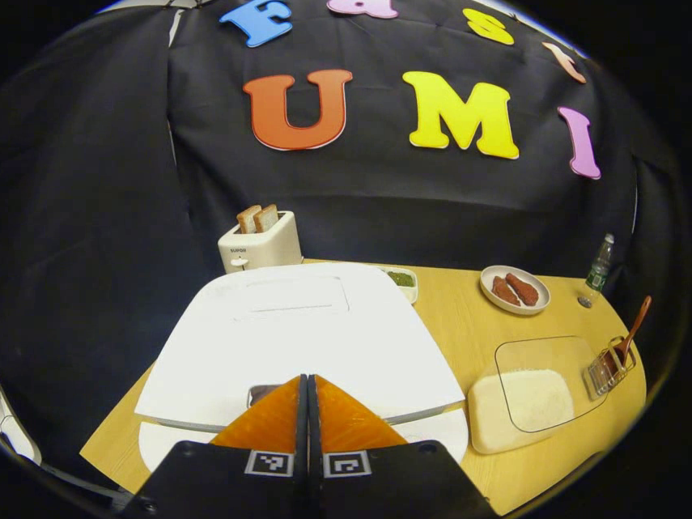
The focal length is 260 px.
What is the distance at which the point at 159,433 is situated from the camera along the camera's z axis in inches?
3.67

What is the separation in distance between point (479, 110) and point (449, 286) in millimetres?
598

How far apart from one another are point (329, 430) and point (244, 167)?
0.777 m

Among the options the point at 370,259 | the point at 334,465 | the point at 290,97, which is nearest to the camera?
the point at 334,465

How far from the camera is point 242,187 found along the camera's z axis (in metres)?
0.715

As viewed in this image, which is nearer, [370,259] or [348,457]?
[348,457]

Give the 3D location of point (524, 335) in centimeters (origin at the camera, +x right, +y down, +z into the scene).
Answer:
(37.2, 16.6, 41.1)

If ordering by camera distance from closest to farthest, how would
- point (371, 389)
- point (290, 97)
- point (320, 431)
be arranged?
point (320, 431) < point (371, 389) < point (290, 97)

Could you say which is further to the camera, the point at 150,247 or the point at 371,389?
the point at 150,247

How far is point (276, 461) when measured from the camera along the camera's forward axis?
0.054m

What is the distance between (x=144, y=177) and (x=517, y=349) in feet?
3.301

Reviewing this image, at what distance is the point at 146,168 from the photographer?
0.537 metres

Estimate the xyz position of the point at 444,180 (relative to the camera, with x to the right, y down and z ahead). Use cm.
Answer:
(29.2, -26.3, 68.3)

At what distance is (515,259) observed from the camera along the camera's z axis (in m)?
0.752

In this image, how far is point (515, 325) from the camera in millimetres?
446

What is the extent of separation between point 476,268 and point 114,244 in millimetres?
1111

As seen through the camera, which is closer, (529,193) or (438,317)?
(438,317)

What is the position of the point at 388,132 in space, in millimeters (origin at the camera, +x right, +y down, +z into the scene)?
(129, -405, 638)

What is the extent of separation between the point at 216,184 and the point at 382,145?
0.523 metres

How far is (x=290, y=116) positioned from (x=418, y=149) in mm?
378

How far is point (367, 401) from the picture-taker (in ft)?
0.464

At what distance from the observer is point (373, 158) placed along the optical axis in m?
0.674

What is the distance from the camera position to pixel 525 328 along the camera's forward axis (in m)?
0.431
